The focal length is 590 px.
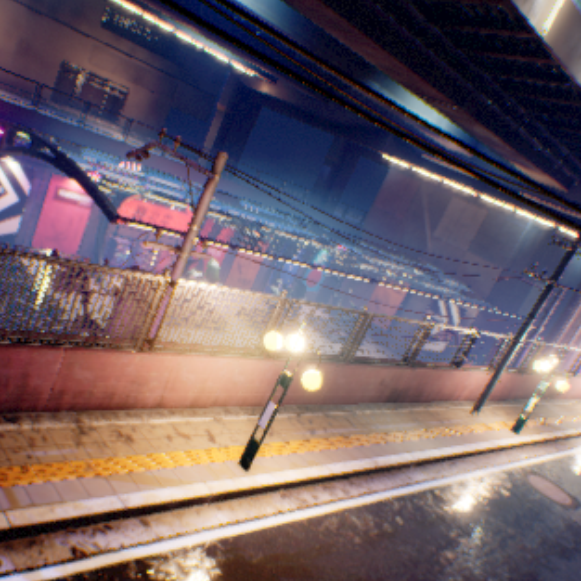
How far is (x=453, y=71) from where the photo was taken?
64.7 feet

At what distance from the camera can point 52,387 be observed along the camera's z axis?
777cm

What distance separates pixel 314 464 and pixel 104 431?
3632 mm

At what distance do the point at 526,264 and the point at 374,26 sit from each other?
1220 inches

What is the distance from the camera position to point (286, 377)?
8423 millimetres

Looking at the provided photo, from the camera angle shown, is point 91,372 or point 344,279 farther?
point 344,279

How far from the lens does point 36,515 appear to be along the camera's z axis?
6059 millimetres

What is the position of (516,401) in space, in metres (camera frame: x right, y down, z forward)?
(7.68, 3.91, 20.39)

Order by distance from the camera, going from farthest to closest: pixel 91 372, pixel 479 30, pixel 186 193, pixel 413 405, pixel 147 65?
pixel 147 65 → pixel 186 193 → pixel 479 30 → pixel 413 405 → pixel 91 372

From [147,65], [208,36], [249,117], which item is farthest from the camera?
[147,65]

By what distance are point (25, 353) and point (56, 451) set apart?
4.27ft

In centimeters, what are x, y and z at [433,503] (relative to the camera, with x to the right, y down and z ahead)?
(265, 403, 1090)

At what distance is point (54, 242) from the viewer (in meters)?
31.8

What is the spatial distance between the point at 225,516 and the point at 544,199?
26671 millimetres

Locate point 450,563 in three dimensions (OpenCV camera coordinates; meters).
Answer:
(2.52, 4.36, 9.18)

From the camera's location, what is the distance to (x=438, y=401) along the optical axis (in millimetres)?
16347

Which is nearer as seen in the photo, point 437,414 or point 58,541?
point 58,541

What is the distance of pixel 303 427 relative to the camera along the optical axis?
11.1 metres

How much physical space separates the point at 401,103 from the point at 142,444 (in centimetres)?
2262

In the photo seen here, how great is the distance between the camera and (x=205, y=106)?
58.9 metres

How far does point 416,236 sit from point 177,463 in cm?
3983

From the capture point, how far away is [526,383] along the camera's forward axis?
20404 millimetres
